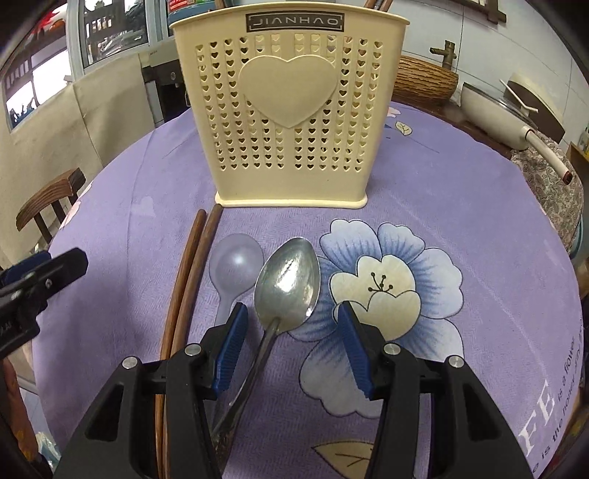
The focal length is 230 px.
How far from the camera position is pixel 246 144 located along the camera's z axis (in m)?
0.145

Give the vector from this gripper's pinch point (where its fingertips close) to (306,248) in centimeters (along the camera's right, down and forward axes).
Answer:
(0.6, -3.6, 0.4)

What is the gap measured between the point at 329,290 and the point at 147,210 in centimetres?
18.6

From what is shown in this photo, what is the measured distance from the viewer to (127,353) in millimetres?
105

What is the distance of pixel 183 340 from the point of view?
0.373ft

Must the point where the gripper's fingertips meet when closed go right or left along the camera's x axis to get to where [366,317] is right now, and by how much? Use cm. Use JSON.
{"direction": "right", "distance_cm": 4.2}

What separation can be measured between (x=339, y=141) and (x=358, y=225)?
66mm

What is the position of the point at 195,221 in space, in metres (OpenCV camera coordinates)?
(-0.080, -0.022, 0.170)

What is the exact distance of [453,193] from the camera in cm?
20.1

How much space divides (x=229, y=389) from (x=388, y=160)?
27.1 centimetres

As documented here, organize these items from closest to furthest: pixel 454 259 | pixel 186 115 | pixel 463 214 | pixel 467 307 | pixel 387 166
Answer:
1. pixel 467 307
2. pixel 454 259
3. pixel 463 214
4. pixel 387 166
5. pixel 186 115

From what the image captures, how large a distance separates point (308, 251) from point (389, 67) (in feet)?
0.410

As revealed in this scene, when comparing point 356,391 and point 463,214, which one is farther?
point 463,214

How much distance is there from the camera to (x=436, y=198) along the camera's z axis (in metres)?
0.195

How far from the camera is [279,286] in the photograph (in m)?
0.124

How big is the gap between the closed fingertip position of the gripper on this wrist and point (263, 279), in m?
0.027

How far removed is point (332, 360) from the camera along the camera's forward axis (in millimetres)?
110

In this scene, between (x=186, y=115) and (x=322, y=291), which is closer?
(x=322, y=291)

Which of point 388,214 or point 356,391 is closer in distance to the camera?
point 356,391

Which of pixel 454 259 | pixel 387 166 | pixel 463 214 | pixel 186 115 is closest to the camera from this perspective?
pixel 454 259

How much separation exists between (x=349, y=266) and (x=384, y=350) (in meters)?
0.078

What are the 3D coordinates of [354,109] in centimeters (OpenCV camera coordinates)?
(3.8, -8.7, 12.0)

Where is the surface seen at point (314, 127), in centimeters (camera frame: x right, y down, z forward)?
(1.3, -7.9, 13.3)

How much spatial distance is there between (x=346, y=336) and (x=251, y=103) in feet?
0.473

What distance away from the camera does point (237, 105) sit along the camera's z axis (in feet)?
0.396

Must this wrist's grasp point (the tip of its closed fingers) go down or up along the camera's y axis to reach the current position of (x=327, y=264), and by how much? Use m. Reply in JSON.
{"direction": "up", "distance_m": 0.026}

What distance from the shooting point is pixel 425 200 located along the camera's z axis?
0.194 m
